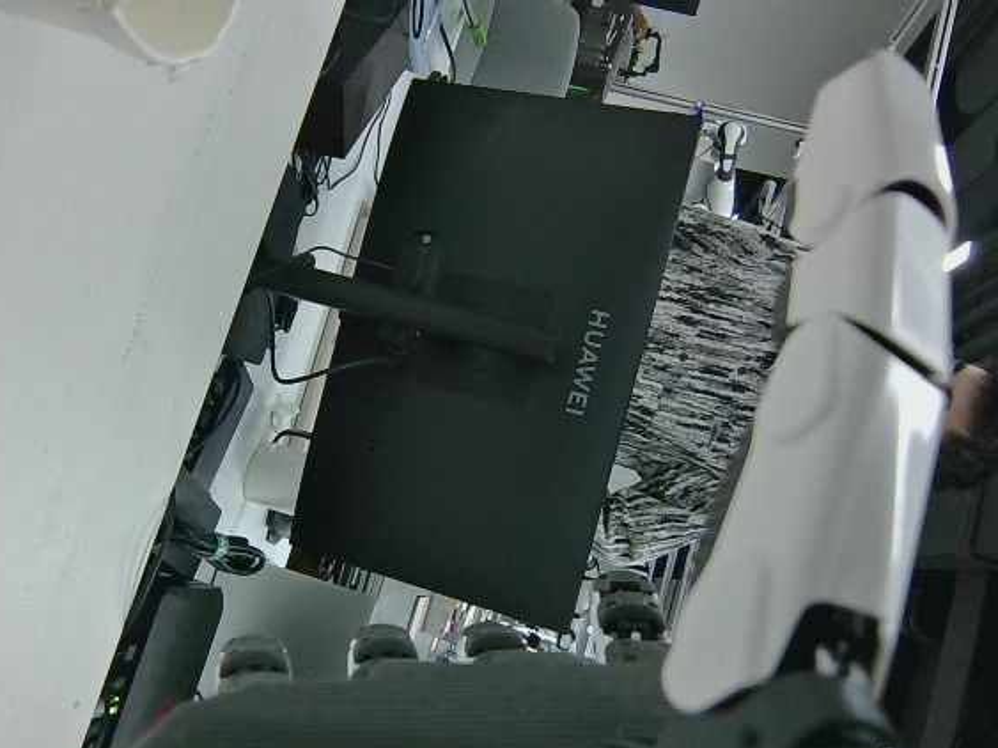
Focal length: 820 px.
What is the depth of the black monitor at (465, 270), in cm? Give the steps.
Real size ≈ 52.2 cm
Edges: (385, 574), (512, 94)
Apparent size = sqrt((512 - 385)^2 + (574 - 94)^2) = 497 px
Distance = focal length * real size / apparent size = 820 * 52.2 / 497 = 86.1 cm
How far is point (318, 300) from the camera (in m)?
0.794
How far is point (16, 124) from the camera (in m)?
0.384
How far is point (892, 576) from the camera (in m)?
0.079
